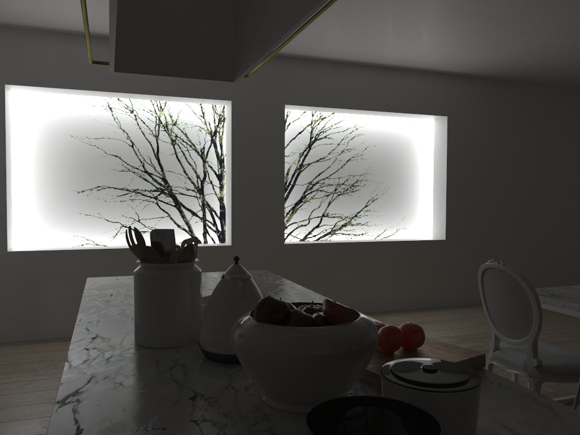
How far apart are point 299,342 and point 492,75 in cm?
510

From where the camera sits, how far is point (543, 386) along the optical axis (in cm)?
296

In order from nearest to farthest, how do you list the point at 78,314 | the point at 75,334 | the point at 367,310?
the point at 75,334 → the point at 78,314 → the point at 367,310

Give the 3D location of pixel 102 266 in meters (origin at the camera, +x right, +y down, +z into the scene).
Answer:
(-1.51, 0.40, 4.07)

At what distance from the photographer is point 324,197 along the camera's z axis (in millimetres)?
5160

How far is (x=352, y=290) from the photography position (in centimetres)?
484

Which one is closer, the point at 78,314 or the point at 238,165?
the point at 78,314

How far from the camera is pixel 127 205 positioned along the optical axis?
178 inches

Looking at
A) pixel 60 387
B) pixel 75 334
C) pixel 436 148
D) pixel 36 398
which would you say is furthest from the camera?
pixel 436 148

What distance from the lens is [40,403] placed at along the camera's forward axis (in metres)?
2.69

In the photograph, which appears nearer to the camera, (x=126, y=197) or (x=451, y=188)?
(x=126, y=197)

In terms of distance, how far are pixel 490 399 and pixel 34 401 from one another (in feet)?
8.44

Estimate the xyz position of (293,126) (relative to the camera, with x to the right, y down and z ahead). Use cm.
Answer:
(4, -91, 502)

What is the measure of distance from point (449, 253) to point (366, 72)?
202 centimetres

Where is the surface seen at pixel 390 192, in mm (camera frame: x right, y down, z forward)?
(1075, -266, 5415)

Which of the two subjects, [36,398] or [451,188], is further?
[451,188]

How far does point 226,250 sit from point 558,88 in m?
4.13

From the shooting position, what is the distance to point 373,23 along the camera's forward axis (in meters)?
3.67

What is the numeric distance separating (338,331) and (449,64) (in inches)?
177

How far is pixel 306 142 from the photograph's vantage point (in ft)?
16.6

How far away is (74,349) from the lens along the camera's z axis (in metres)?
1.23

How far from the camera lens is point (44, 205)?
4282 millimetres

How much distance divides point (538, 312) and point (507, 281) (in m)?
0.18
